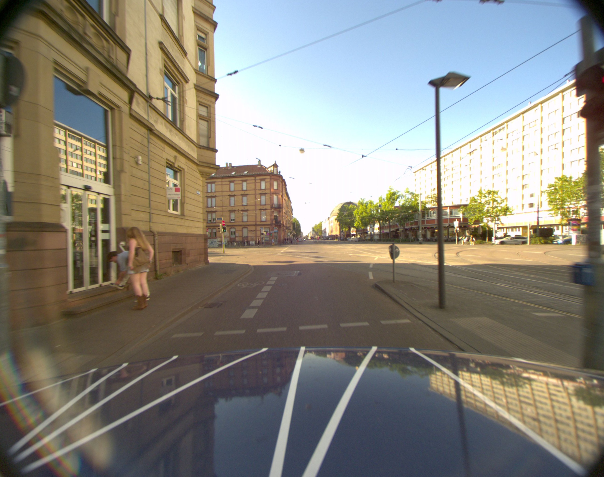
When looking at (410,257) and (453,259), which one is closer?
(453,259)

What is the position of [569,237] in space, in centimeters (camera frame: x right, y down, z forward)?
(4607, -63, 3667)

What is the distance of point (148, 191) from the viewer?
301 inches

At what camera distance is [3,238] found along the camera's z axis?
3334 millimetres

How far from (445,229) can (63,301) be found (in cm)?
5578

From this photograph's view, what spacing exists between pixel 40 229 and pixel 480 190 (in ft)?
331

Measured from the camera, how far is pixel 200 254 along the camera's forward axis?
37.0ft

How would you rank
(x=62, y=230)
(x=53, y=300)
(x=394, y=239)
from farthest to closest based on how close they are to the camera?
1. (x=394, y=239)
2. (x=62, y=230)
3. (x=53, y=300)

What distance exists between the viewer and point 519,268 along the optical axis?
512 inches

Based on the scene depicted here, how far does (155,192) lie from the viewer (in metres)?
7.99

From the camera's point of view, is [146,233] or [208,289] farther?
[146,233]

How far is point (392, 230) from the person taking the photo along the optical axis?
6728 centimetres

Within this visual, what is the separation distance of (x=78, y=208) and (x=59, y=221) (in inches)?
18.1

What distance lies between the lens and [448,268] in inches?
500

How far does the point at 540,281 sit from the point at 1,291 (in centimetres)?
1576

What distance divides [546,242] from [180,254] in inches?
2709

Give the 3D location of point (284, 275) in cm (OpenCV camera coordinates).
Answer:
(-81, 154, 938)

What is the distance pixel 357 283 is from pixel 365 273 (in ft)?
8.70

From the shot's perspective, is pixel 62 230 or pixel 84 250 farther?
pixel 84 250

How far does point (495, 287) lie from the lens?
25.4 ft

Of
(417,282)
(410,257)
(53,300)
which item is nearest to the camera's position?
(53,300)

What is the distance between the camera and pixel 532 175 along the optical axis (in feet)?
195

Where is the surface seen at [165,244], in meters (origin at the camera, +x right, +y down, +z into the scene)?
(-5.47, 0.15, 8.42)
